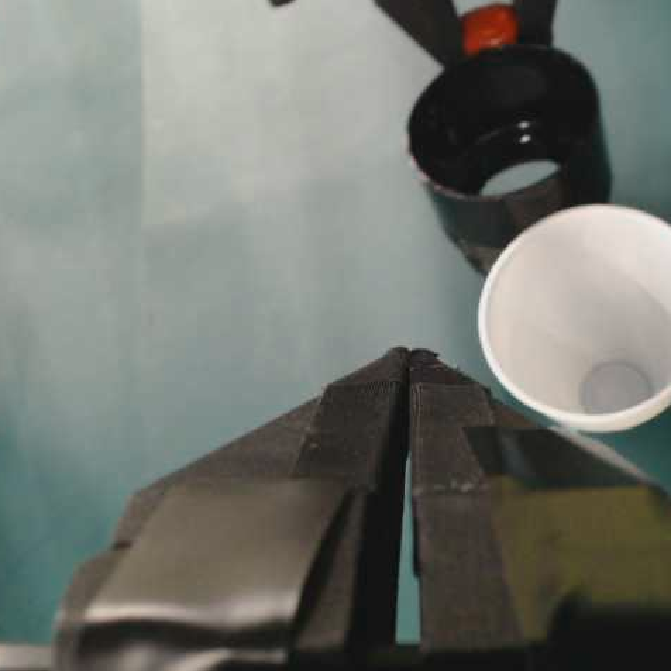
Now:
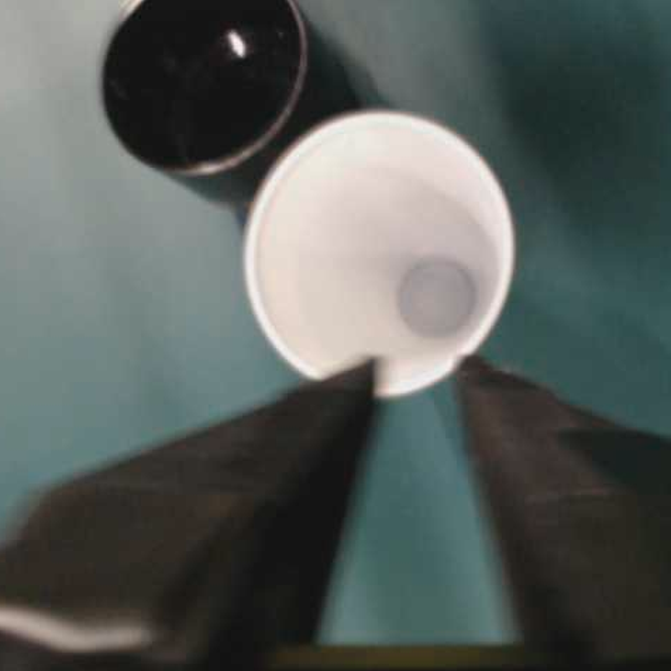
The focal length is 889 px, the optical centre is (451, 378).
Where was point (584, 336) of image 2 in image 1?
out of view
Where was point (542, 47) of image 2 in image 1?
out of view
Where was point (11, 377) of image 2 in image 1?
[222, 399]
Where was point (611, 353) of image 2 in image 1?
out of view
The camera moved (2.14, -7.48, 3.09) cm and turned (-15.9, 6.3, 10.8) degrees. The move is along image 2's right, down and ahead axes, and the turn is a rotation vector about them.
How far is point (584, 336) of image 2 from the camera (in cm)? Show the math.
Match in image 1: out of view, so can't triangulate
Estimated depth ≈ 30.4 cm
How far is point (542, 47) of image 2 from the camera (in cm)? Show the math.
Match in image 1: out of view, so can't triangulate
Estimated depth ≈ 31.8 cm
